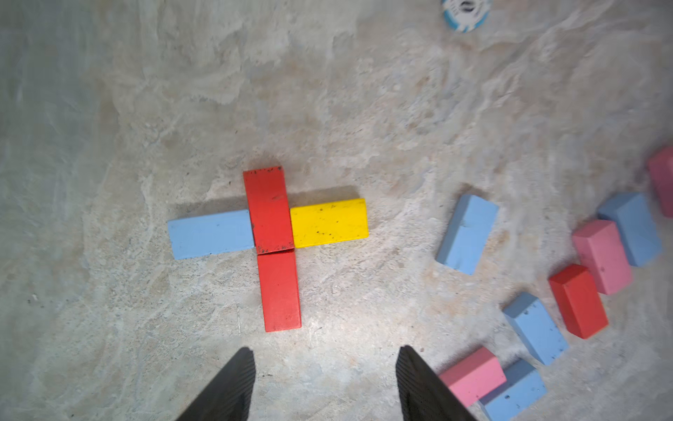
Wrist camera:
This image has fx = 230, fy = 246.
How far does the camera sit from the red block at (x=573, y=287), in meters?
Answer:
0.210
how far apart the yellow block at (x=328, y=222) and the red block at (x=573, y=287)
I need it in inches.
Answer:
9.0
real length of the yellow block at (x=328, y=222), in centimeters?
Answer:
5.8
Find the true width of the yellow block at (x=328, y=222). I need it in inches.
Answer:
1.2
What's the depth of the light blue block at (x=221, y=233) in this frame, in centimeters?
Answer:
17.5
